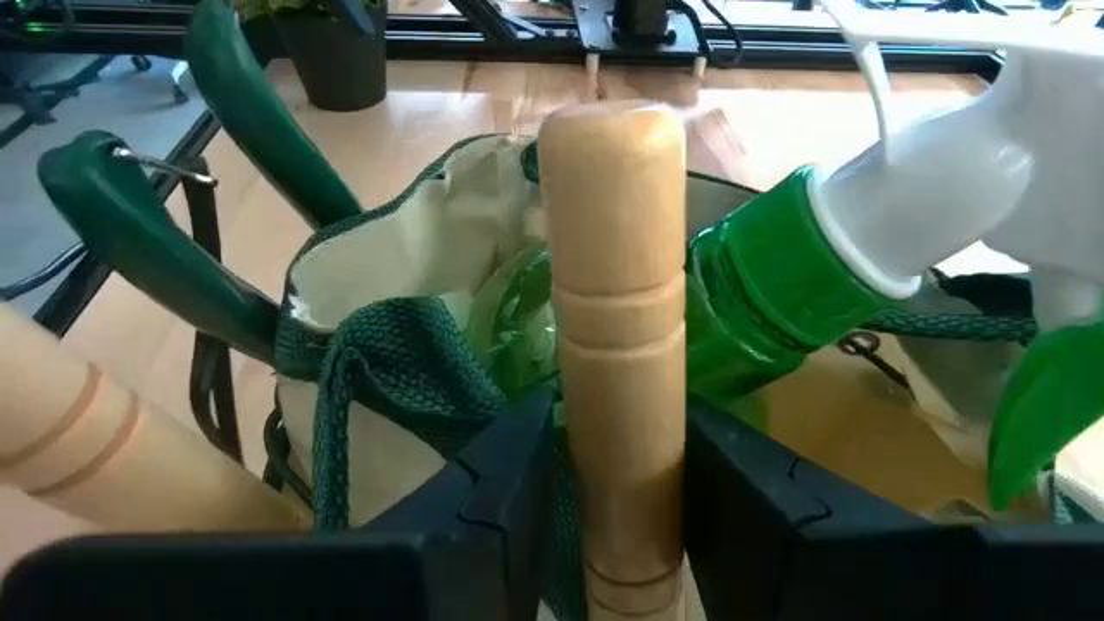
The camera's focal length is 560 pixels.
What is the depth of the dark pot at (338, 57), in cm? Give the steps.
Physical size ≈ 6.8 cm
Edge pixels: (294, 64), (384, 55)
Size in pixels = √((384 − 294)² + (64 − 55)²) = 90 px
Distance from the camera = focal length × physical size ÷ size in pixels = 560 × 6.8 ÷ 90 = 42.3 cm
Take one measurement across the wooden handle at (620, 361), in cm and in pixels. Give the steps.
Physical size ≈ 1.8 cm
Edge pixels: (559, 361), (683, 361)
Size in pixels = 683 − 559 = 124 px
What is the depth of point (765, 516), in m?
0.06
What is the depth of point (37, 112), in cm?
188.0
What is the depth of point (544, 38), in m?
0.54
